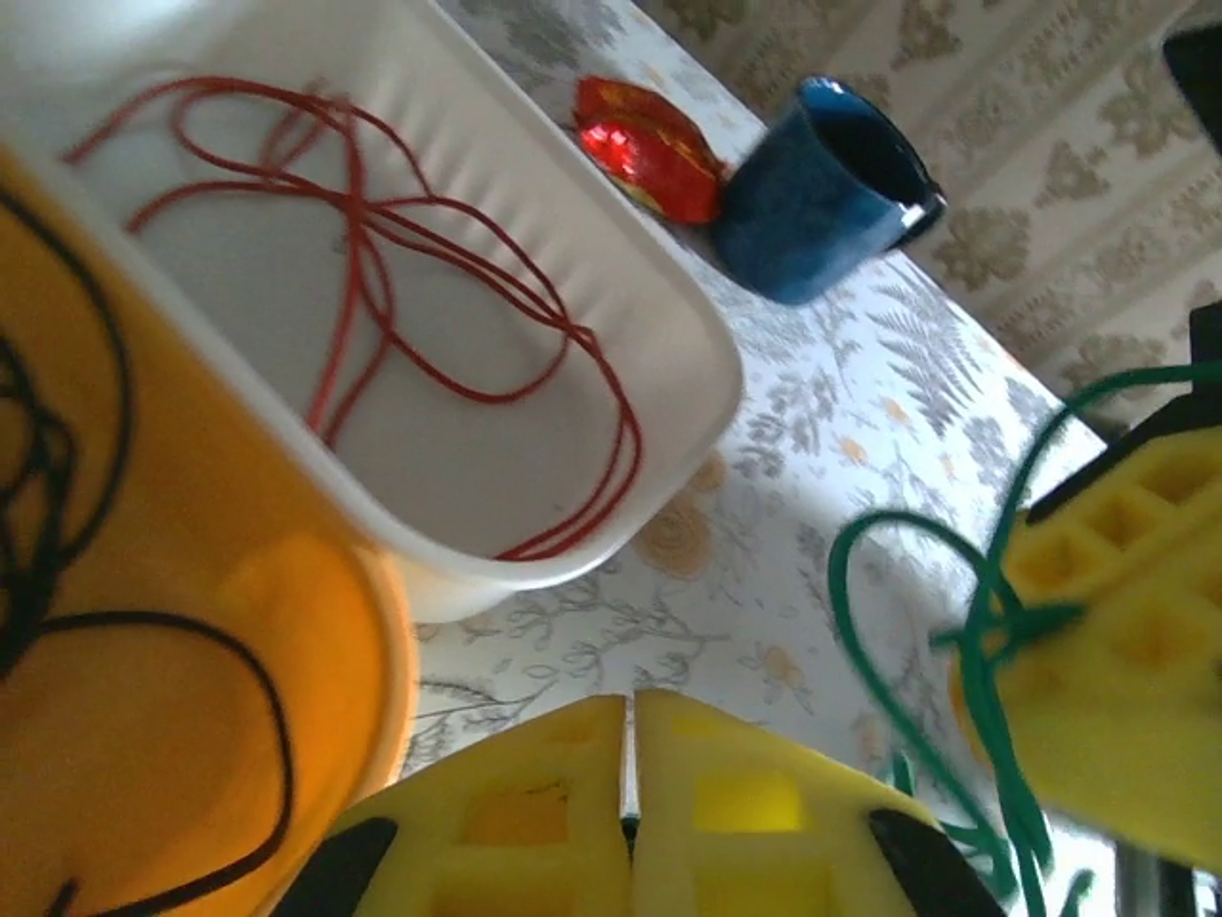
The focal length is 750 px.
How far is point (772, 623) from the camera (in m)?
0.30
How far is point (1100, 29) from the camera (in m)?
0.45
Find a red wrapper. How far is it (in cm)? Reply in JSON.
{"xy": [642, 142], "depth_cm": 37.1}
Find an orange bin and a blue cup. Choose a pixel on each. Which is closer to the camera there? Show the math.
Orange bin: at (142, 763), depth ≈ 17.1 cm
Blue cup: at (833, 190), depth ≈ 34.5 cm
Depths: 17.1 < 34.5
Closer to the camera: orange bin
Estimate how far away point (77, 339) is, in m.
0.17
